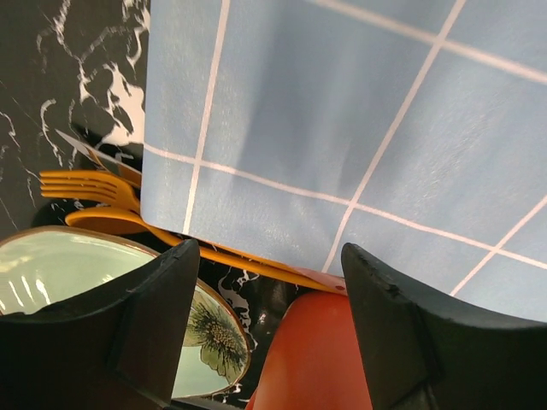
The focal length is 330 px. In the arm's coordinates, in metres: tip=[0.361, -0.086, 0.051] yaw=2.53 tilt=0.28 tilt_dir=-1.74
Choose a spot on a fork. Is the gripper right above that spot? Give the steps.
Fork: pixel (91, 185)
Spot straight below the gripper: (280, 202)
Offset right in the picture ≈ -0.109 m
Offset up in the picture ≈ 0.003 m
Picture right, in the arm's axes = (cos(yaw), sin(yaw)) = (cos(2.53), sin(2.53)) = (-0.819, 0.574)
Picture up, in the arm's axes = (-sin(yaw), cos(yaw)) = (-0.574, -0.819)
Move = offset right × picture right + offset up × picture up = -0.109 × (-0.819, 0.574) + 0.003 × (-0.574, -0.819) = (0.088, -0.065) m
Goal = tip + move = (0.361, -0.086) + (0.088, -0.065) = (0.449, -0.151) m
Length of the move = √(0.088² + (-0.065)²) = 0.109 m
Lined up (within 0.02 m)? 0.109 ≥ 0.02, so no
